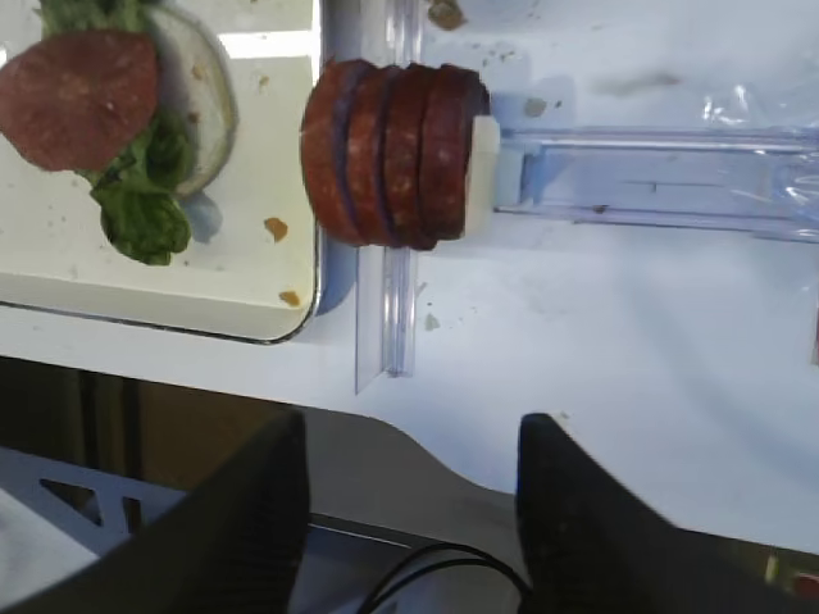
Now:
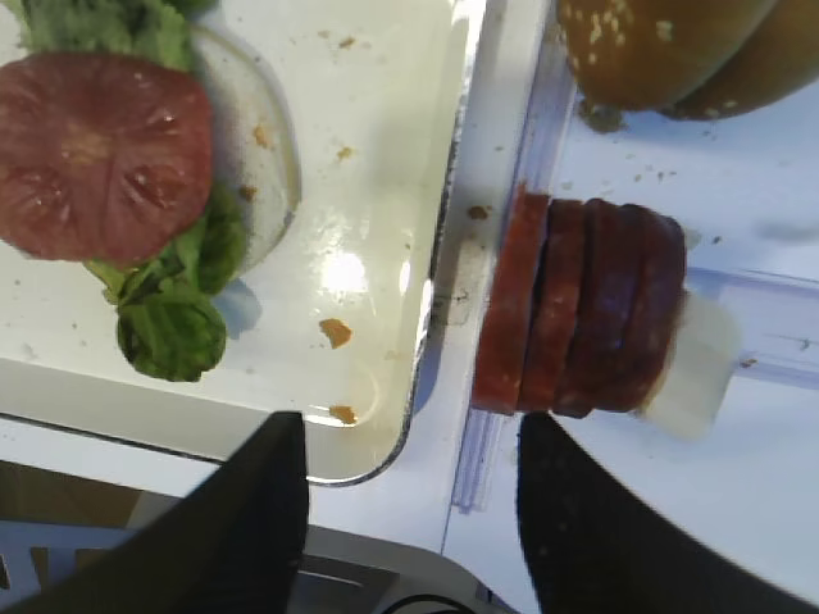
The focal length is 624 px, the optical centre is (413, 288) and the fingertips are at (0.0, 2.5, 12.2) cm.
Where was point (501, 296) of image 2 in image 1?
[310, 124]
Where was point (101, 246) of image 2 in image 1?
[86, 156]
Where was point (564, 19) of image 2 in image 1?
out of view
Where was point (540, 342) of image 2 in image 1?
[351, 163]
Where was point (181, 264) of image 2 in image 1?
[133, 159]
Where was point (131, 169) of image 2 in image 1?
[103, 100]
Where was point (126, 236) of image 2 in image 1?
[100, 147]
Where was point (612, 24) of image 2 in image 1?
out of view
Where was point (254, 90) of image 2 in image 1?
[189, 40]
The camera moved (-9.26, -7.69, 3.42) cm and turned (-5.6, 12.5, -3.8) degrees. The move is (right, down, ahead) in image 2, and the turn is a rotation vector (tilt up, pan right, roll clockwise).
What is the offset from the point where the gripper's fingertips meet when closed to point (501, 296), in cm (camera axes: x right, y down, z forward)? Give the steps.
In image 1: (310, 124)
Lens distortion: small
Without the rotation = (310, 124) rotated by (5.6, -12.5, 3.8) degrees = (171, 32)
Disparity in x = 171 - 501 = -330 px
Pixels from centre = 171 - 413 = -242 px
Depth = (focal length × move right - pixels from centre × move ahead) / disparity = (624 × (-9.26) - (-242) × 3.42) / (-330) = (-5778.24 - (-827.64)) / (-330) = -4950.6 / (-330) = 15.0 cm
Right of the camera = (x - centre x) × depth / focal length = (501 - 413) × 15.0 / 624 = 2.1 cm
Down from the camera = (y - centre y) × depth / focal length = (296 - 288) × 15.0 / 624 = 0.2 cm
Offset = (right, down, depth) - fingertips = (2.1, 0.2, 15.0) - (0.0, 2.5, 12.2) = (2.1, -2.3, 2.8) cm
Between the fingers? no
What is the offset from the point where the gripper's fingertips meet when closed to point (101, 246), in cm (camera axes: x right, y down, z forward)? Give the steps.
In image 1: (86, 156)
Lens distortion: small
Without the rotation = (86, 156) rotated by (5.6, -12.5, 3.8) degrees = (-114, 33)
Disparity in x = -114 - 101 = -215 px
Pixels from centre = -114 - 413 = -527 px
Depth = (focal length × move right - pixels from centre × move ahead) / disparity = (624 × (-9.26) - (-527) × 3.42) / (-215) = (-5778.24 - (-1802.34)) / (-215) = -3975.9 / (-215) = 18.5 cm
Right of the camera ≈ -9.1 cm
Down from the camera ≈ -1.2 cm
Offset = (right, down, depth) - fingertips = (-9.1, -1.2, 18.5) - (0.0, 2.5, 12.2) = (-9.1, -3.7, 6.3) cm
Between the fingers? no
